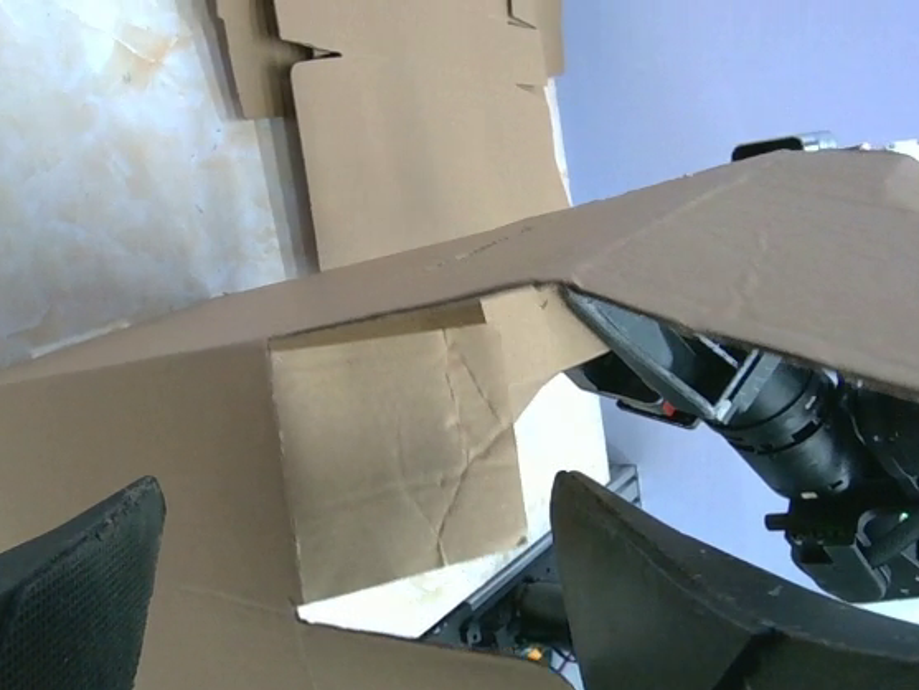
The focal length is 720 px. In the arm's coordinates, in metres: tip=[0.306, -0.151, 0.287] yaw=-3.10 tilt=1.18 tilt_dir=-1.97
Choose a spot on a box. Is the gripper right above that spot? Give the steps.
Box: at (195, 430)
Going straight down, the gripper lands at: (334, 488)
Gap right in the image: about -0.013 m
Gap up in the image: about 0.013 m
Image right, in the arm's axes = (cos(yaw), sin(yaw)) = (cos(-3.10), sin(-3.10)) = (-0.999, -0.042)
Image up, in the arm's axes = (-sin(yaw), cos(yaw)) = (0.042, -0.999)
Move = gap right * image right + gap up * image up = -0.013 * (-0.999, -0.042) + 0.013 * (0.042, -0.999) = (0.014, -0.012) m
Goal = tip + move = (0.306, -0.151) + (0.014, -0.012) = (0.320, -0.163) m
Length of the move = sqrt(0.014^2 + (-0.012)^2) = 0.018 m
Lined up (within 0.02 m)? 0.018 < 0.02, so yes
